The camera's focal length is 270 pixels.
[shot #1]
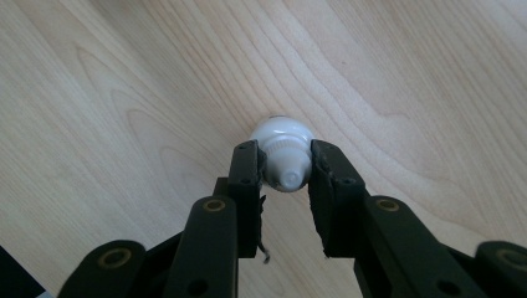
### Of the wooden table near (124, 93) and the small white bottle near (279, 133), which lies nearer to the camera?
the small white bottle

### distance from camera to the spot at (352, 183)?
7.7cm

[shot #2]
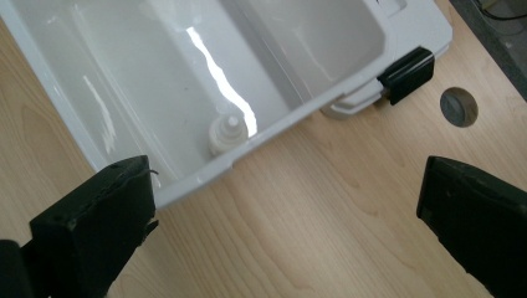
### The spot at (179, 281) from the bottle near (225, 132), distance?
13.7cm

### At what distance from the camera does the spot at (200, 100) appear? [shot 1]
16.1cm

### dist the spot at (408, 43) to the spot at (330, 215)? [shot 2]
19.4cm

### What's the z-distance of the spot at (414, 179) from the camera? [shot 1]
16.7cm

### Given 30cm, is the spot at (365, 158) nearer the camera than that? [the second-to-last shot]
yes

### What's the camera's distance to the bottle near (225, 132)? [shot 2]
25.6cm

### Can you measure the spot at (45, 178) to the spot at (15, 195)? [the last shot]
2.5cm

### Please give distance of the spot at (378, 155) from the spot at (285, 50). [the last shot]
14.6cm

